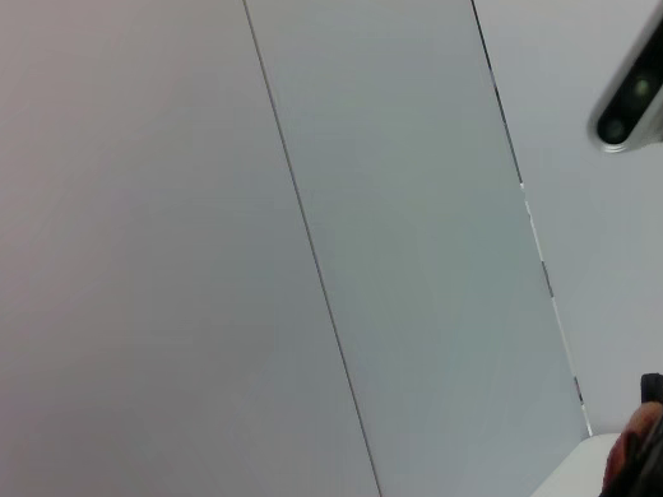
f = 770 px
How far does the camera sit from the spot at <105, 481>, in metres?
About 0.448 m.
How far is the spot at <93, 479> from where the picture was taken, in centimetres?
About 44.3 cm.
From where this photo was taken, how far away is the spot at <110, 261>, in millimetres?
About 475 mm.
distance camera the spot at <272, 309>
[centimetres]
About 57.2 cm.
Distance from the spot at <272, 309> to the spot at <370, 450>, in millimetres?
About 154 mm.
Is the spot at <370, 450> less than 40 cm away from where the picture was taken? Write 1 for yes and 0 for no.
0
